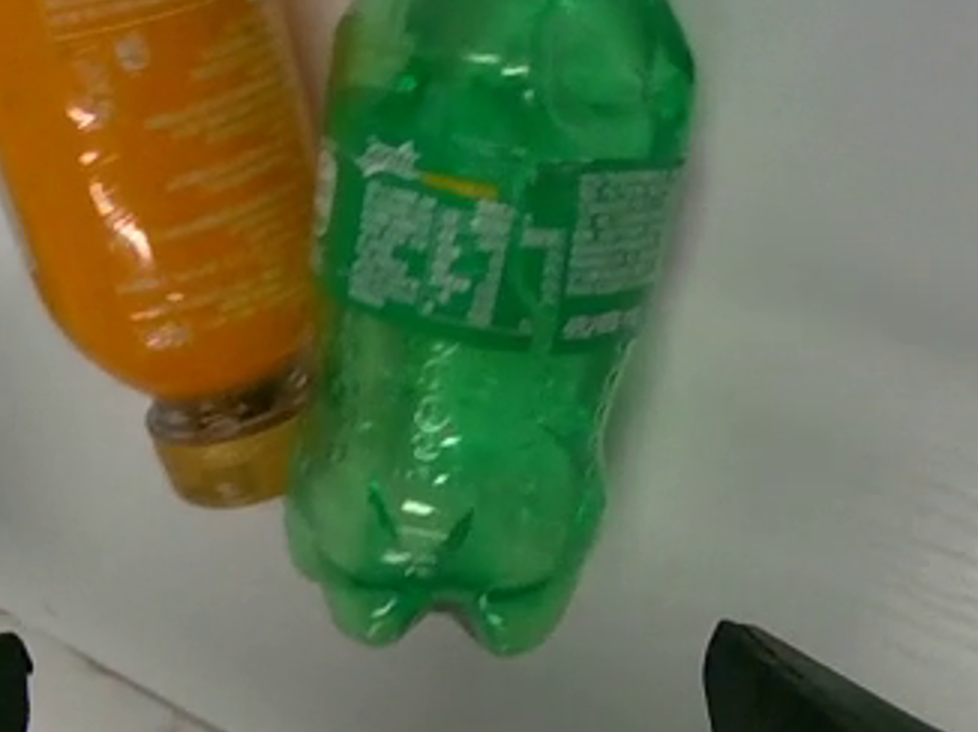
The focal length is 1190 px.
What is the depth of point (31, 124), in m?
0.211
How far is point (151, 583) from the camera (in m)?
0.333
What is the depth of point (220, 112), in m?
0.215
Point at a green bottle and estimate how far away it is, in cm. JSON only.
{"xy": [511, 82], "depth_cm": 18.6}
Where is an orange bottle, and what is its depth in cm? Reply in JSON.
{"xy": [118, 37], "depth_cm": 20.3}
